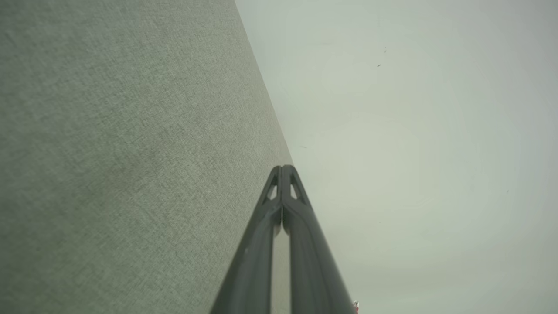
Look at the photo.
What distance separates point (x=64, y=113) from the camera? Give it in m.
Roughly 0.114 m from the viewpoint.

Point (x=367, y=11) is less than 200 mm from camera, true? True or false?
false

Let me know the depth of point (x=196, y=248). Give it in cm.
Roughly 18.9 cm.

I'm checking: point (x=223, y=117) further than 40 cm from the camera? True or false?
false

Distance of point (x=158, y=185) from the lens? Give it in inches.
Looks like 6.5 in.

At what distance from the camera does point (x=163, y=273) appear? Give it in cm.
Close to 15.7 cm.

